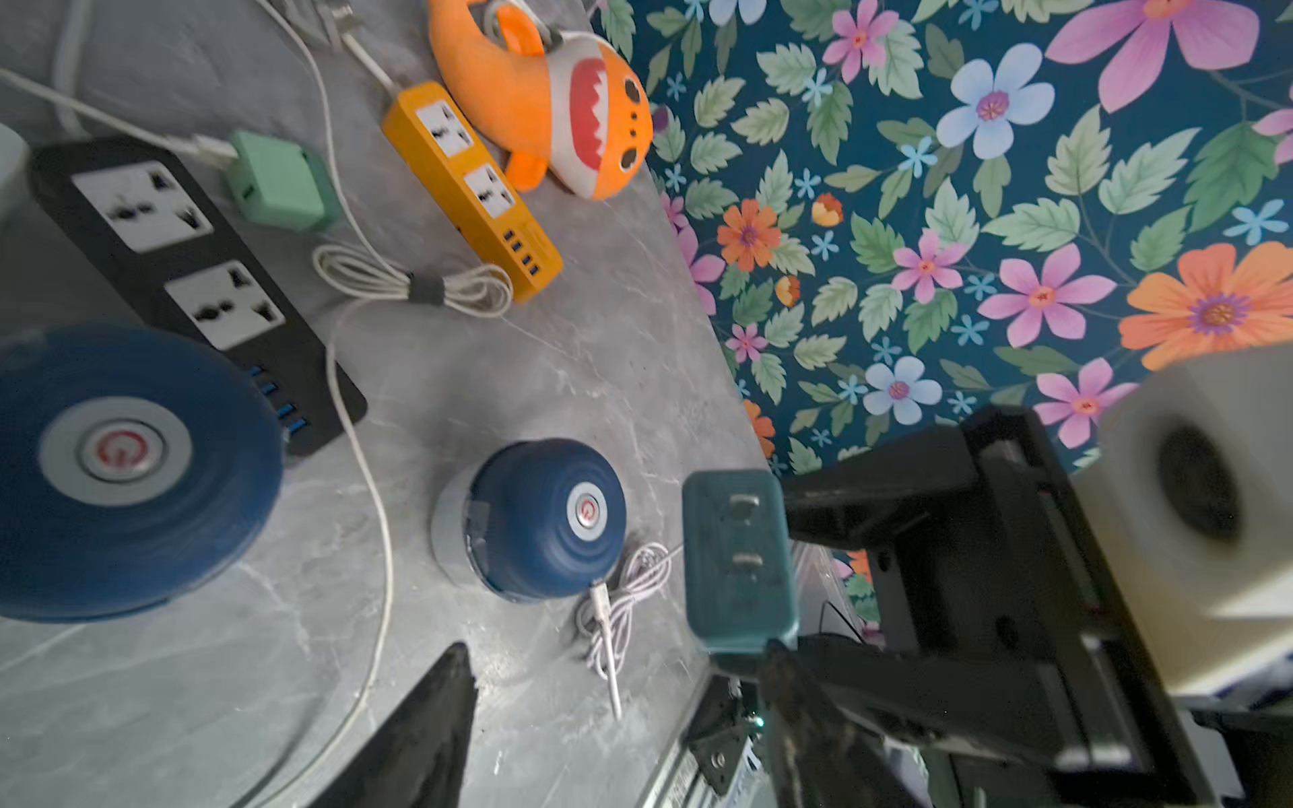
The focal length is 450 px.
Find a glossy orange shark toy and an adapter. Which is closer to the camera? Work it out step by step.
Glossy orange shark toy: at (559, 105), depth ~ 38.5 cm
Adapter: at (433, 139), depth ~ 33.1 cm
Compare the depths: 33.1 < 38.5
Answer: adapter
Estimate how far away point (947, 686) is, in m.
0.106
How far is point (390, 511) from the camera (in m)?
0.285
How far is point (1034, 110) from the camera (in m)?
0.439
